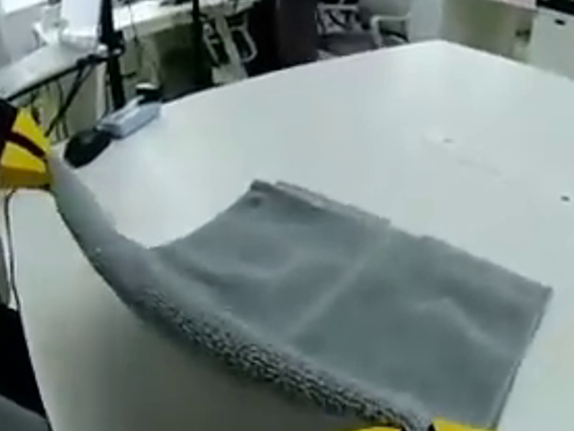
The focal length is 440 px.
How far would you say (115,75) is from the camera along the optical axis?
1.008 m

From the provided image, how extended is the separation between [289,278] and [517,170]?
35.9cm

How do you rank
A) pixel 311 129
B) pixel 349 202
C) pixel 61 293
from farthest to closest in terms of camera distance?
pixel 311 129 → pixel 349 202 → pixel 61 293

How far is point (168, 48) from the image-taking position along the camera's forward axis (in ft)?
9.041

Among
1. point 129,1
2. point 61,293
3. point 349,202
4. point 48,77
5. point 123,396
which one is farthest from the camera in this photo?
point 129,1

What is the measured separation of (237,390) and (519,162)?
18.97 inches

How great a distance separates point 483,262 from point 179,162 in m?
0.429

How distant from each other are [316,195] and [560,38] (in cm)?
263.7

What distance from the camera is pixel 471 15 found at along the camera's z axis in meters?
3.060

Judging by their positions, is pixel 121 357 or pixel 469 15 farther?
pixel 469 15

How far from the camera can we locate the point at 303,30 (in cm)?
224.9

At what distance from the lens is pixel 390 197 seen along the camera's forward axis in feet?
1.630

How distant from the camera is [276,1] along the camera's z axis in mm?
2157

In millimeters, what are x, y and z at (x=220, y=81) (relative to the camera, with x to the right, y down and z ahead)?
(-411, -763, 2459)

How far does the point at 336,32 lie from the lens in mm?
2692

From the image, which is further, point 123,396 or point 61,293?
point 61,293

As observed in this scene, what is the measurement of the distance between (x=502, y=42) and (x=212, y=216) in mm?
3817

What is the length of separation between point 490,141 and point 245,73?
6.737 ft

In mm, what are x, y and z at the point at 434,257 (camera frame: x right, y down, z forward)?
(133, 39, 382)

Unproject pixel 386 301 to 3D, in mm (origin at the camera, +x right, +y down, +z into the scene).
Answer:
(80, 71, 349)

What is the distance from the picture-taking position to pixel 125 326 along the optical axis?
0.365 metres

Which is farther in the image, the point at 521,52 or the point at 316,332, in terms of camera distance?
the point at 521,52

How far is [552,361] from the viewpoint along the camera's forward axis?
0.928ft
